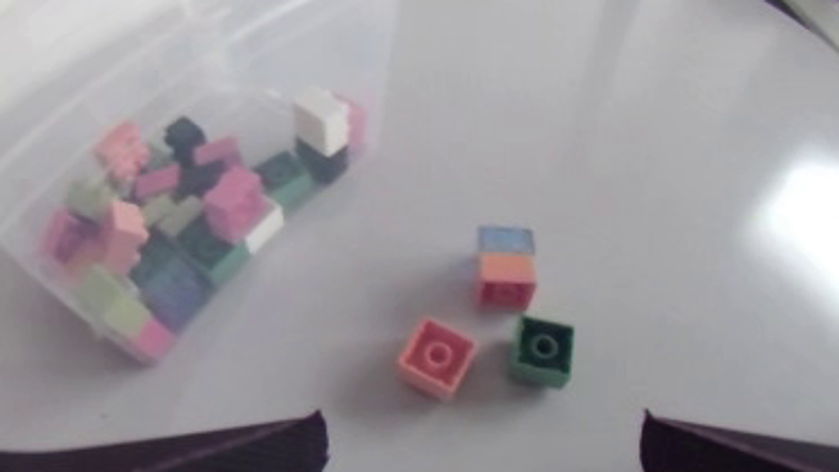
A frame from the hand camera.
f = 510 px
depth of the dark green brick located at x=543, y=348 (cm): 28.1
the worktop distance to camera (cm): 39.8
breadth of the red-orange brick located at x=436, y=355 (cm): 3.5
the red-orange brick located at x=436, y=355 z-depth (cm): 27.1
